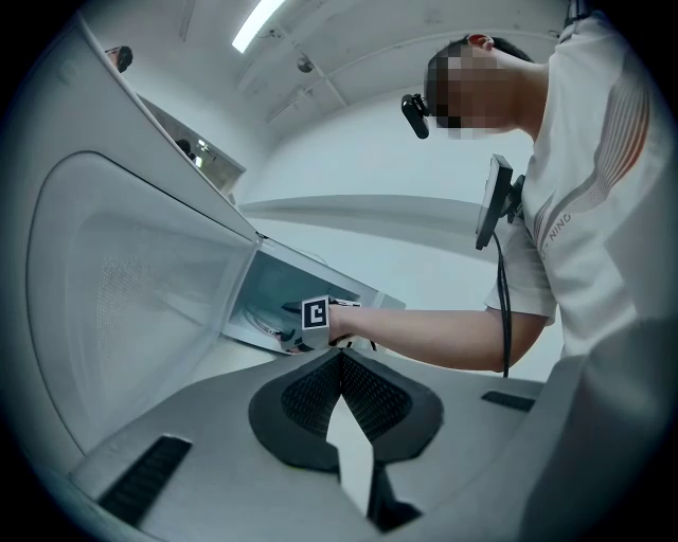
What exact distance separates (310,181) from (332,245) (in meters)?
0.587

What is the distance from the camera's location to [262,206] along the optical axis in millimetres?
1842

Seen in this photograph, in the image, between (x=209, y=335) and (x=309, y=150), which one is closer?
(x=209, y=335)

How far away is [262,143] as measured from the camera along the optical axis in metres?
2.296

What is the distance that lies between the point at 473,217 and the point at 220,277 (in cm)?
86.5

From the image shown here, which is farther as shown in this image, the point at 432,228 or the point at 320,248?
the point at 320,248

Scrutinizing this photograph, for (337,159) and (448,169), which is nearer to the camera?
(448,169)

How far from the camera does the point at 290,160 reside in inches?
65.12

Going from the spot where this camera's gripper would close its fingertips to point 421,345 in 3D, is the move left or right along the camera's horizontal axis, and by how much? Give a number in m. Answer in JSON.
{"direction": "right", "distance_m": 0.120}

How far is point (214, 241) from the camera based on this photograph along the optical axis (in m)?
0.142

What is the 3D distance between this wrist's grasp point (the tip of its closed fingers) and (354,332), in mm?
182

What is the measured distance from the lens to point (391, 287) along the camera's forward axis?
0.740 m

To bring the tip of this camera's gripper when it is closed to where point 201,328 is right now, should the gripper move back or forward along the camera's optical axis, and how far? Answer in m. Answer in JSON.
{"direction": "forward", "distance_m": 0.096}

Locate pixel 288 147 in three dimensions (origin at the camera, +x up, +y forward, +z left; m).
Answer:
(1.836, 1.960, 0.773)

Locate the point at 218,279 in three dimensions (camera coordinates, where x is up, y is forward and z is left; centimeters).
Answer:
(-1.4, 22.2, 19.7)

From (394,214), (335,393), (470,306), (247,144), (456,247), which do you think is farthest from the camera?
(247,144)

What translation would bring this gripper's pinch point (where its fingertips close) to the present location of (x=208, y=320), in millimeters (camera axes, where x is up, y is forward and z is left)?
(-32, 115, 239)

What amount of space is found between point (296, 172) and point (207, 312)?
1616 mm

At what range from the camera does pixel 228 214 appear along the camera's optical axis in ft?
0.453

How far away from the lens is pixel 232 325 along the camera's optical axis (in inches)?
12.07

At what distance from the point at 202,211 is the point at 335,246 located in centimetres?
93.5

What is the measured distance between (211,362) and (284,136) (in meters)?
3.618

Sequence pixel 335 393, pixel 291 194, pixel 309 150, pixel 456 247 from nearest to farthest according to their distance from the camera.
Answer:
pixel 335 393
pixel 456 247
pixel 291 194
pixel 309 150

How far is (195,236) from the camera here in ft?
0.340

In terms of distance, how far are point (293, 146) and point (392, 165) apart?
183.5 centimetres

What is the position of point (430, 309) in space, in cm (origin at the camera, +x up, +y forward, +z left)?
(-16.2, 61.4, -37.8)

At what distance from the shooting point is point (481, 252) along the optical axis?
21.85 inches
